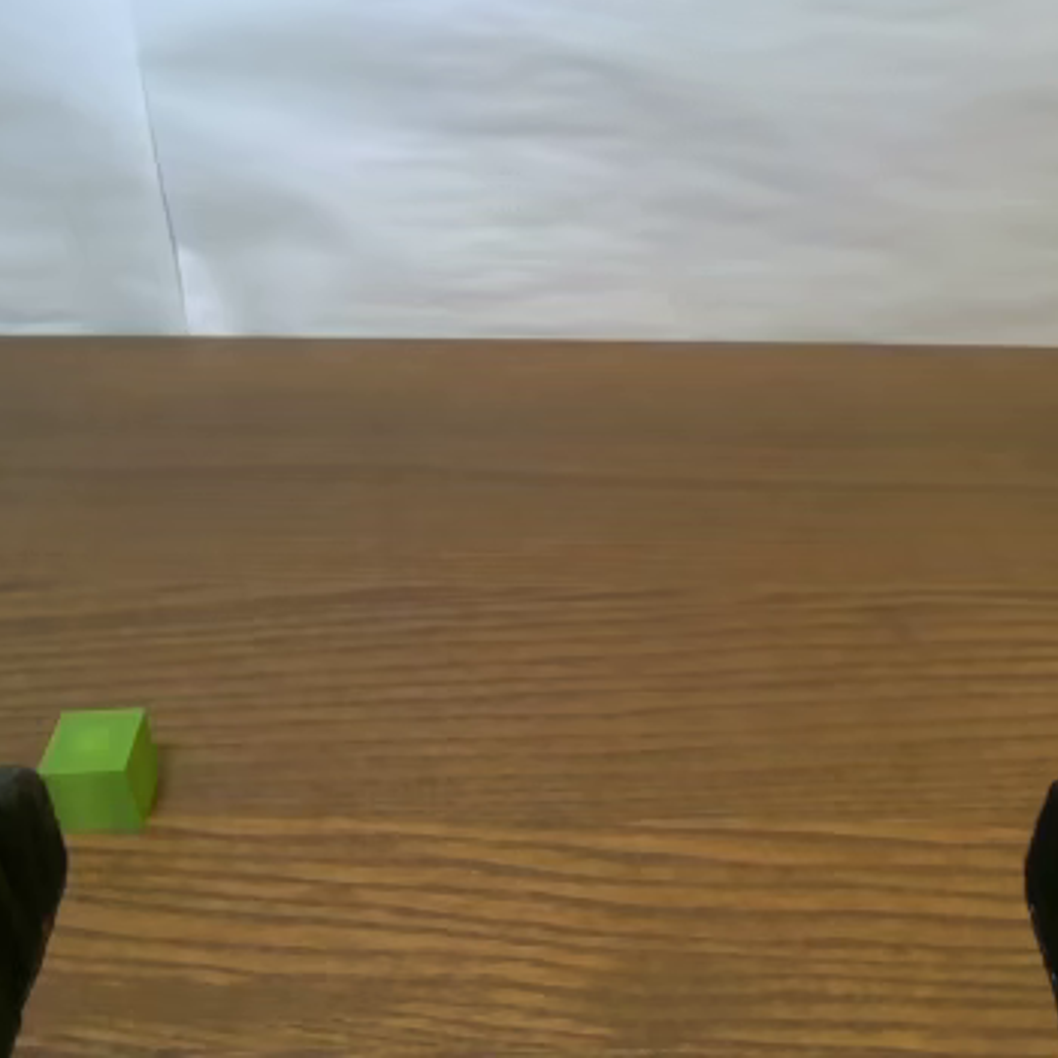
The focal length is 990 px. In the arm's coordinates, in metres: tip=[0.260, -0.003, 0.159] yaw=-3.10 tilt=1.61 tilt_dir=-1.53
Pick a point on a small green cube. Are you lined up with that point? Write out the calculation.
Small green cube: at (98, 766)
Spot straight below the gripper: below the image
Offset right in the image: about -0.143 m
Offset up in the image: about 0.135 m
Image right, in the arm's axes = (cos(yaw), sin(yaw)) = (cos(-3.10), sin(-3.10)) = (-0.999, -0.042)
Image up, in the arm's axes = (-sin(yaw), cos(yaw)) = (0.042, -0.999)
Move = offset right * image right + offset up * image up = -0.143 * (-0.999, -0.042) + 0.135 * (0.042, -0.999) = (0.149, -0.129) m
Goal = tip + move = (0.260, -0.003) + (0.149, -0.129) = (0.409, -0.132) m
Length of the move = sqrt(0.149^2 + (-0.129)^2) = 0.197 m
Lined up (within 0.02 m)? 0.197 >= 0.02, so no
